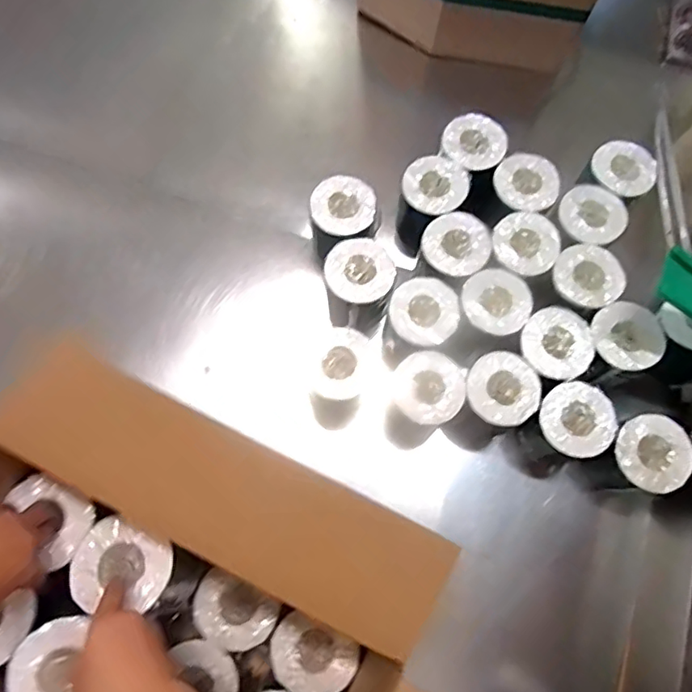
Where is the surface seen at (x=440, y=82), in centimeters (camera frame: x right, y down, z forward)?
(16.8, -47.1, 101.8)

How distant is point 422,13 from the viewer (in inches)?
36.38

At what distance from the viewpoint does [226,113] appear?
1049 millimetres

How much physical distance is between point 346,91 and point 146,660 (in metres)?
0.939

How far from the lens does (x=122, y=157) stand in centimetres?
100.1

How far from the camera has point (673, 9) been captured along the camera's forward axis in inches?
39.73

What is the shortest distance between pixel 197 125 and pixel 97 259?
0.335 m

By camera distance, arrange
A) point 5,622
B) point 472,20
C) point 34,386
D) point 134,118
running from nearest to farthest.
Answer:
point 5,622 → point 34,386 → point 472,20 → point 134,118

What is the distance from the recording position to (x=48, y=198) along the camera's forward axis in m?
0.940

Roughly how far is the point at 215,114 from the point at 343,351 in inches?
23.21

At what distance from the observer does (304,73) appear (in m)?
1.047

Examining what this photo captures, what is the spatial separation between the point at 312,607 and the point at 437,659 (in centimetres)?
38.3

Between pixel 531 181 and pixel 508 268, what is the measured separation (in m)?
0.138

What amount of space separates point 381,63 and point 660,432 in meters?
0.750

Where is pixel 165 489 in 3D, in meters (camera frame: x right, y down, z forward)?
(-0.225, 0.178, 0.710)

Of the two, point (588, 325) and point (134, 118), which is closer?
point (588, 325)

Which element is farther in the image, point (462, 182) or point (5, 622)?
point (462, 182)

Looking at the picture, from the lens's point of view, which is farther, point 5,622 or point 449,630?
point 449,630

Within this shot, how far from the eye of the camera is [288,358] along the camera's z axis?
2.799ft

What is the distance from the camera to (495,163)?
81.1 cm

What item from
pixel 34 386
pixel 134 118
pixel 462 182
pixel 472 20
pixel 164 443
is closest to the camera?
pixel 34 386

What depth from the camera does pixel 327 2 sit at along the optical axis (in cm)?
103.7

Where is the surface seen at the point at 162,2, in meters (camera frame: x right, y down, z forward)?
(-0.412, -0.770, 1.277)
